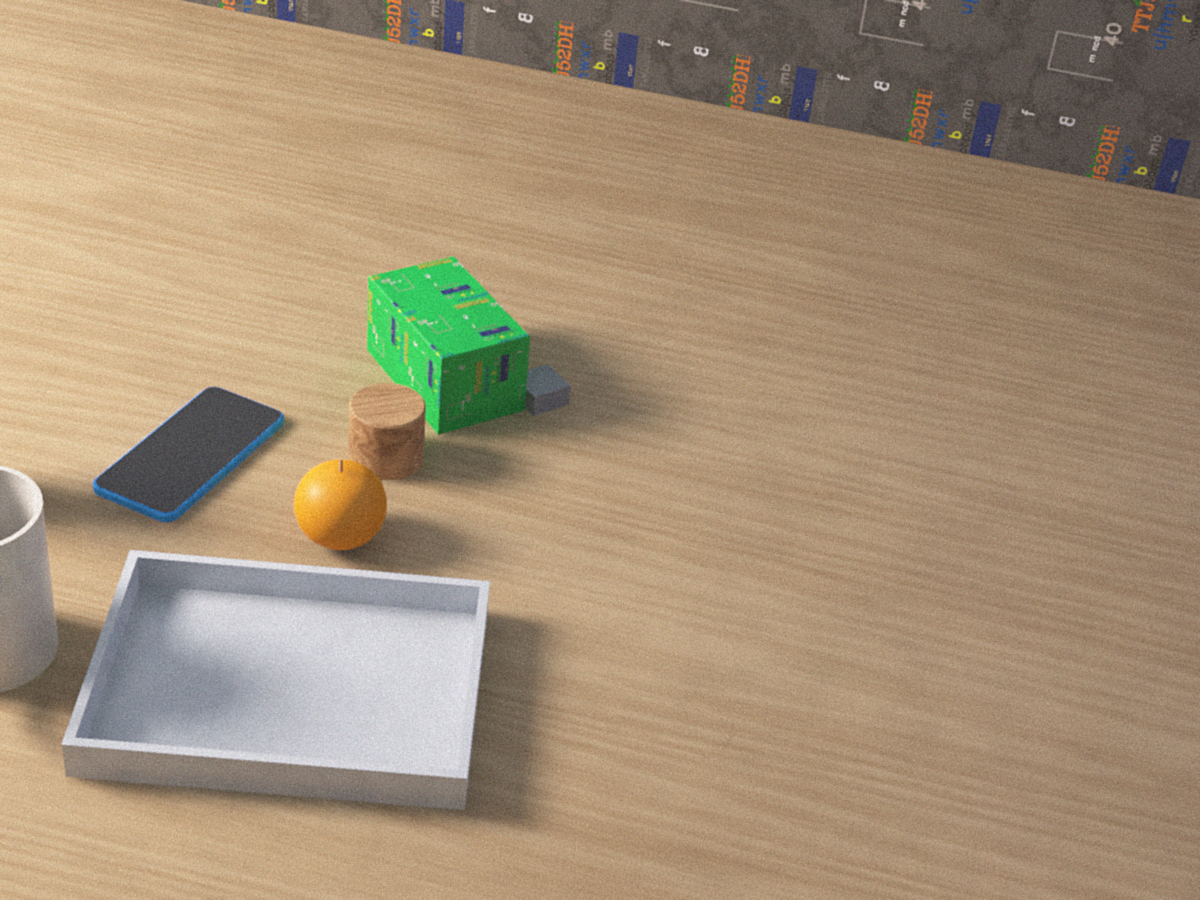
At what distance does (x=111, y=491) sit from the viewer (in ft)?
4.222

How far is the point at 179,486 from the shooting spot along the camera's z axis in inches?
51.07

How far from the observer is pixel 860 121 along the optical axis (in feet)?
5.945

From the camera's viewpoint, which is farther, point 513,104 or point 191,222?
point 513,104

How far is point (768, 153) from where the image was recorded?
1.770 m

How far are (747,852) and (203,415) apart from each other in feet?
1.715

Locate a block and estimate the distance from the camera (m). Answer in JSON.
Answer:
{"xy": [545, 390], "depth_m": 1.408}

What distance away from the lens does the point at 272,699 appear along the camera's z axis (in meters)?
1.153

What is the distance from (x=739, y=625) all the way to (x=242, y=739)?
331 millimetres

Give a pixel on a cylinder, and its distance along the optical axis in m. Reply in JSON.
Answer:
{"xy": [387, 430], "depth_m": 1.308}

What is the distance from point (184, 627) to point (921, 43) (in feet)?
3.033

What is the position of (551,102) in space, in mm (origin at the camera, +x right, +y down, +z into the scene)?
(-46, -331, 1813)

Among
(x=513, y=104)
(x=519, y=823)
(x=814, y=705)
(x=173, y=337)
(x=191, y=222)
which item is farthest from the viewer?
(x=513, y=104)

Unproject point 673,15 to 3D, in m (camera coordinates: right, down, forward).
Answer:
(0.069, -0.410, 1.796)

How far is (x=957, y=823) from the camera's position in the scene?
1.126m

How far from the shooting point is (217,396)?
4.534 feet

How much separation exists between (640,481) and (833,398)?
0.633ft

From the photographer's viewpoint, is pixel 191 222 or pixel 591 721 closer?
pixel 591 721

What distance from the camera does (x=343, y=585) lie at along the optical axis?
121.8cm
